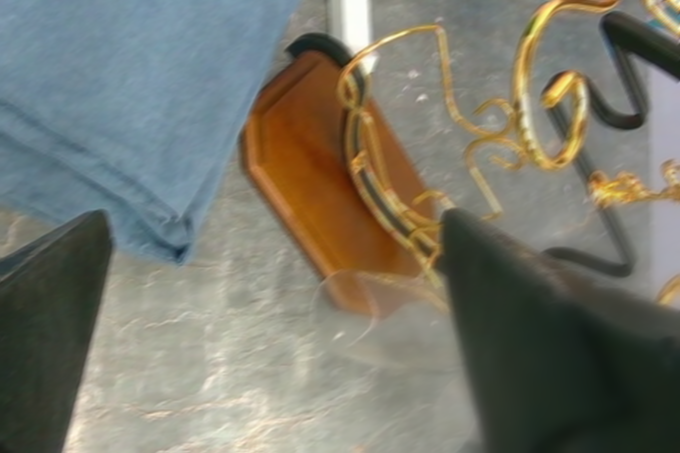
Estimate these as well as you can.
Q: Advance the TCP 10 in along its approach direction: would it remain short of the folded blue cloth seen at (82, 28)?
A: Nope
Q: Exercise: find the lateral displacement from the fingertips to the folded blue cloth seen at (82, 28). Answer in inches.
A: Left: 5 in
